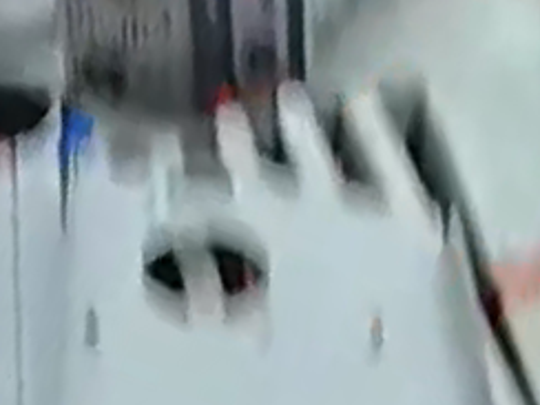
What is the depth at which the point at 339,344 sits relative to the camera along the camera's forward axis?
24.77 inches

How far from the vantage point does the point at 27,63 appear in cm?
112.6

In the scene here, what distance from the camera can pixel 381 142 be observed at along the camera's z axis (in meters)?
0.752

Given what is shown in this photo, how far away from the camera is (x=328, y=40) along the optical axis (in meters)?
1.001

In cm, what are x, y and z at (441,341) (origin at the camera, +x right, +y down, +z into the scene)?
(6.8, 5.5, 62.6)

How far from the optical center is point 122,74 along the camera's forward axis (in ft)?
3.316

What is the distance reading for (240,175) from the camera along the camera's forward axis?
0.716 m

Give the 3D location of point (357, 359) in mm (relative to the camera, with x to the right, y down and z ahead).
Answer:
(34, 62, 623)

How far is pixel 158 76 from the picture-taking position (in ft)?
3.271

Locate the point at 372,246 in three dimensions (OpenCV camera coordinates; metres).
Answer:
(0.045, 0.019, 0.683)

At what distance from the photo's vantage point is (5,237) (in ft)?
2.200

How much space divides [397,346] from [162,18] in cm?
40.1

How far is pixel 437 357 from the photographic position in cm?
62.0
